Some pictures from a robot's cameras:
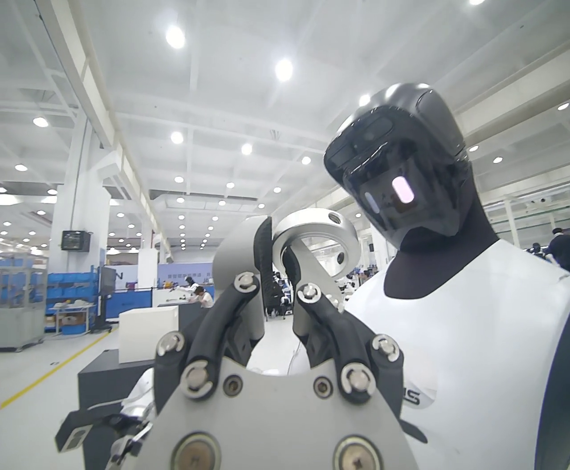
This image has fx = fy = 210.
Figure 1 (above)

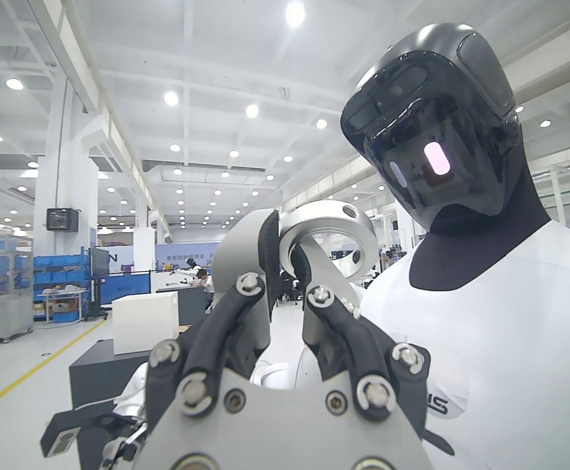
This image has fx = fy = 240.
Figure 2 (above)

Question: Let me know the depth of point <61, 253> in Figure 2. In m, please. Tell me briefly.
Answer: About 4.33 metres.

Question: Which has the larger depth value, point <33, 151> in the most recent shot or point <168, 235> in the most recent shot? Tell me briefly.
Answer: It's point <168, 235> in the most recent shot.

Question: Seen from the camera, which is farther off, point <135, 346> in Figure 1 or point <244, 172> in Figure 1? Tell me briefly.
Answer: Point <244, 172> in Figure 1.

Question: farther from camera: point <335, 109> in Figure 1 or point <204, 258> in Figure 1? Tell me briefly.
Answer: The more distant is point <204, 258> in Figure 1.

